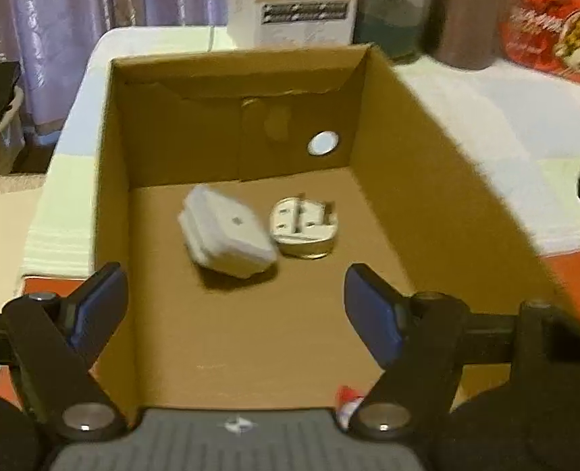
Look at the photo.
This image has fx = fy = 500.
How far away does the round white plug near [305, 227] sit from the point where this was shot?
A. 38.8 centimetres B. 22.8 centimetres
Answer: A
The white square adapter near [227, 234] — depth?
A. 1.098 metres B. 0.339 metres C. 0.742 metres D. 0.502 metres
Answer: B
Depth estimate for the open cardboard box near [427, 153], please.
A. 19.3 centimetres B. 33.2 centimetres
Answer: B
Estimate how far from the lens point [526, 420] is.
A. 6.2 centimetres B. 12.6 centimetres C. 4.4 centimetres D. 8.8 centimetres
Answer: A
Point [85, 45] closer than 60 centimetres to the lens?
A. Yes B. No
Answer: B
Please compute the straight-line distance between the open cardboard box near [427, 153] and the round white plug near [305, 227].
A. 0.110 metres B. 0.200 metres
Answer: A
